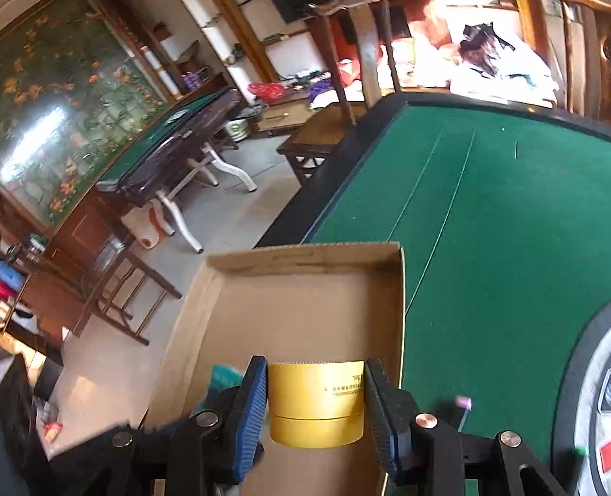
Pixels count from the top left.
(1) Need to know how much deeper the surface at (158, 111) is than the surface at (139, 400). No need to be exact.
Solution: Approx. 1.24 m.
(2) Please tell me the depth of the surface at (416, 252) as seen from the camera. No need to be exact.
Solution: Approx. 0.26 m.
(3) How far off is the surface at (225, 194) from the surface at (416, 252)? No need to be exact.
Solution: Approx. 2.08 m.
